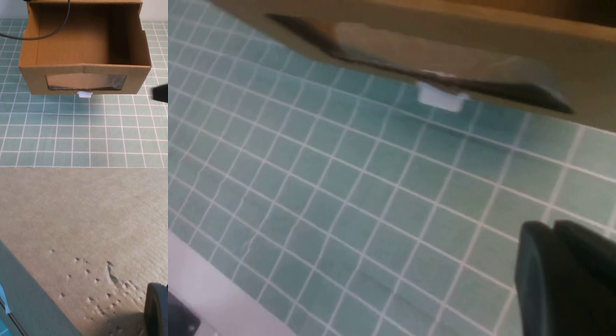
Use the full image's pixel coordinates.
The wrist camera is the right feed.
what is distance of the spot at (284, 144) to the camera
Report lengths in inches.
around 21.1 in
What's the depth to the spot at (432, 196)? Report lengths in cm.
around 42.3 cm
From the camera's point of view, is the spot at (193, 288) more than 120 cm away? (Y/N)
N
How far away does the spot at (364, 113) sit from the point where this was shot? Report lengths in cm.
around 49.8 cm
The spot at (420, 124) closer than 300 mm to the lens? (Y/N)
N
